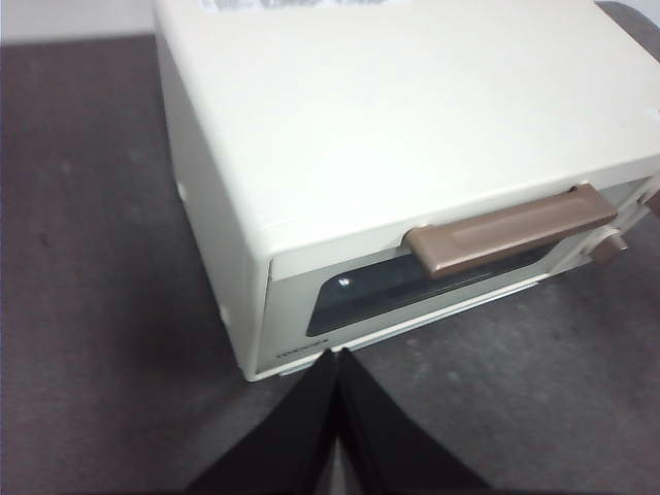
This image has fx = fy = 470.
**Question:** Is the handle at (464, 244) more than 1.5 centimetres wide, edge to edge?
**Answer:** yes

